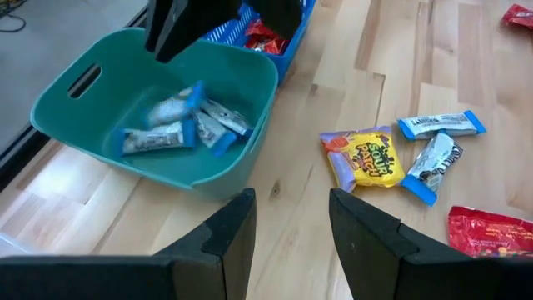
Would taping a card over the right half of the image leave the teal bin near (80, 119) mostly uncovered?
Answer:
yes
If the yellow candy packet near (363, 158) were reflected across the gripper in the camera view, which side of the gripper would it end up on, right or left?
Answer:
left
